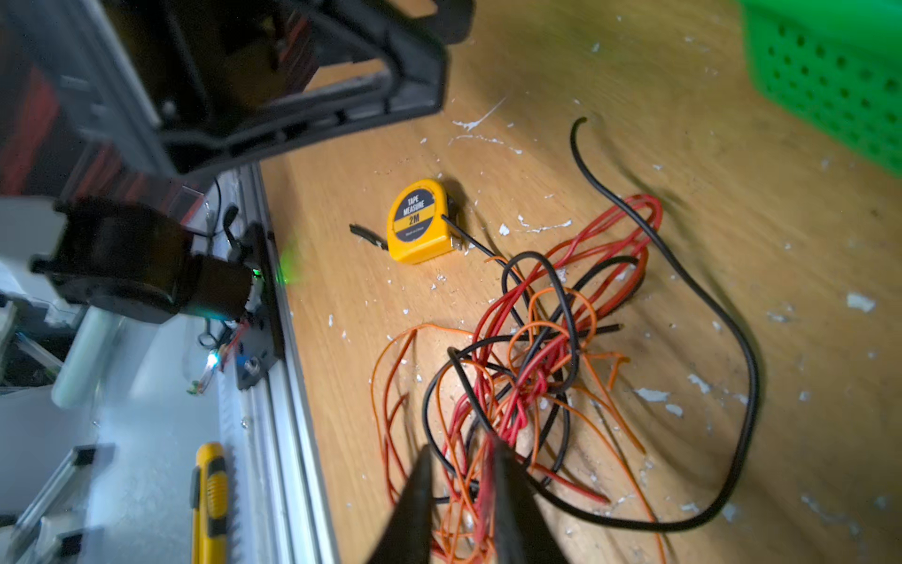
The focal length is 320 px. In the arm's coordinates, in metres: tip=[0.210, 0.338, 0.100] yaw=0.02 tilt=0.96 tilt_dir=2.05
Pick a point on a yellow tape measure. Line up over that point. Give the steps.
Yellow tape measure: at (421, 239)
Going straight down, the gripper lands at: (548, 433)
Error right in the picture ≈ -0.077 m
Error up in the picture ≈ 0.121 m
Picture right, in the arm's axes = (cos(yaw), sin(yaw)) = (cos(0.02), sin(0.02)) = (1.000, 0.020)
Picture up, in the arm's axes = (-sin(yaw), cos(yaw)) = (-0.020, 1.000)
Move = error right * picture right + error up * picture up = -0.077 * (1.000, 0.020) + 0.121 * (-0.020, 1.000) = (-0.079, 0.119) m
New position = tip + move = (0.210, 0.338) + (-0.079, 0.119) = (0.131, 0.457) m
Distance to move = sqrt((-0.079)^2 + 0.119^2) = 0.143 m
Already lined up (within 0.02 m)? 0.143 >= 0.02, so no
